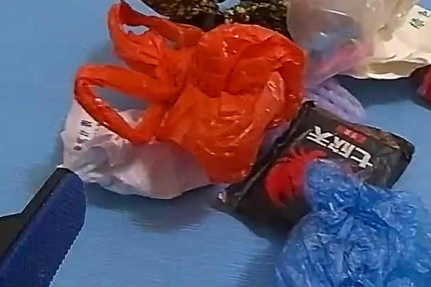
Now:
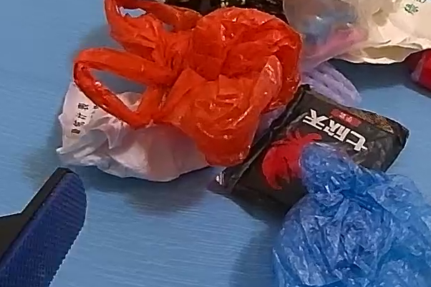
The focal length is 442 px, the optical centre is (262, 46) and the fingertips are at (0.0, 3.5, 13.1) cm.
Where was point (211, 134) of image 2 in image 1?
[212, 152]
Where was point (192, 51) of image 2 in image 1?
[195, 68]
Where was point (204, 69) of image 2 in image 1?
[206, 85]
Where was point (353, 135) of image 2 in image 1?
[358, 152]
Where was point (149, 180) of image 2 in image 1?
[151, 197]
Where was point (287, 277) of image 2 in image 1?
out of view
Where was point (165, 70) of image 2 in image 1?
[167, 87]
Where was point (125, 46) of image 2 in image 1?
[128, 63]
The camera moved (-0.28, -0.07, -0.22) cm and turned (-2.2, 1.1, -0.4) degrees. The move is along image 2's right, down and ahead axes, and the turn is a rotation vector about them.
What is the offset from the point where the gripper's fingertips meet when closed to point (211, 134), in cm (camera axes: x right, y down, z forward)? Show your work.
Match in image 1: (212, 152)
Lens distortion: small
With the camera's turn undone = (212, 152) rotated by (2.2, -1.1, 0.4) degrees = (203, 134)
Parallax in x = 203 - 211 = -8 px, too small to triangulate
Depth by eye ≈ 16.9 cm
Right of the camera = (x - centre x) × depth / focal length = (211 - 262) × 16.9 / 442 = -1.9 cm
Down from the camera = (y - centre y) × depth / focal length = (134 - 46) × 16.9 / 442 = 3.4 cm
Offset = (right, down, depth) - fingertips = (-1.9, 3.4, 16.9) - (0.0, 3.5, 13.1) = (-1.9, -0.1, 3.8) cm
Between the fingers? no
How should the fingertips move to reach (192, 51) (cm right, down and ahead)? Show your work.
Match in image 1: (195, 68)
Lens distortion: small
With the camera's turn undone = (195, 68) rotated by (2.2, -1.1, 0.4) degrees = (186, 51)
Parallax in x = 186 - 192 = -6 px, too small to triangulate
Depth by eye ≈ 21.8 cm
Right of the camera = (x - centre x) × depth / focal length = (192 - 262) × 21.8 / 442 = -3.5 cm
Down from the camera = (y - centre y) × depth / focal length = (51 - 46) × 21.8 / 442 = 0.2 cm
Offset = (right, down, depth) - fingertips = (-3.5, 0.2, 21.8) - (0.0, 3.5, 13.1) = (-3.5, -3.3, 8.7) cm
Between the fingers? no
